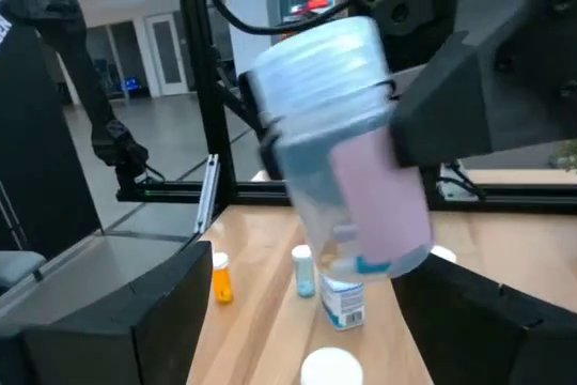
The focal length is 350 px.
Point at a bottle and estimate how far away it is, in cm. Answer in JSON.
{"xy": [220, 258], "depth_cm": 41.9}
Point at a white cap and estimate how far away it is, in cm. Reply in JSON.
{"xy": [330, 368], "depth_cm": 25.6}
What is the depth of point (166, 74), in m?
4.797
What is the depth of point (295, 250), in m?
0.413
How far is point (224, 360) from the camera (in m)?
0.354
